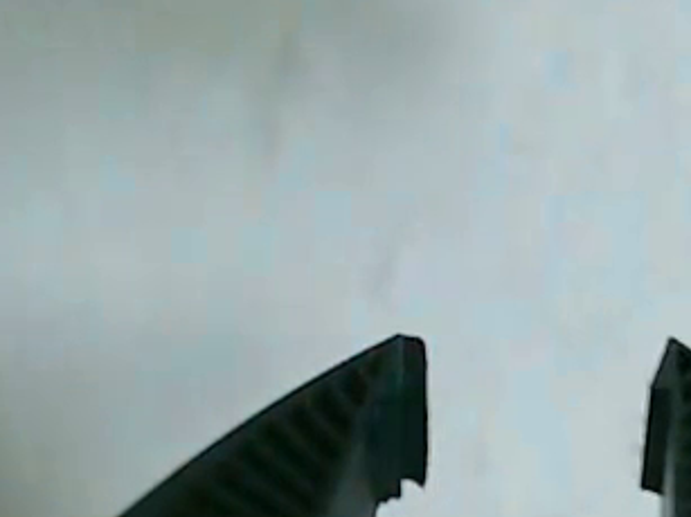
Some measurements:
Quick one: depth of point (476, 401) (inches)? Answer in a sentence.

Point (476, 401) appears at a camera distance of 7.4 inches.

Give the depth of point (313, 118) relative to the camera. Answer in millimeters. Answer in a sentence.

Seen from the camera, point (313, 118) lies at a depth of 179 millimeters.

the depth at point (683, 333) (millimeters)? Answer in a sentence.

Relative to the camera, point (683, 333) sits at a depth of 186 millimeters.

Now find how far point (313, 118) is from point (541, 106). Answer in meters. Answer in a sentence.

The vector from point (541, 106) to point (313, 118) has a length of 0.041 meters.

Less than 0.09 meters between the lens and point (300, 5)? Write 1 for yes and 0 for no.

0

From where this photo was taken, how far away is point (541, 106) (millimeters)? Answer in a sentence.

Point (541, 106) is at a depth of 179 millimeters.

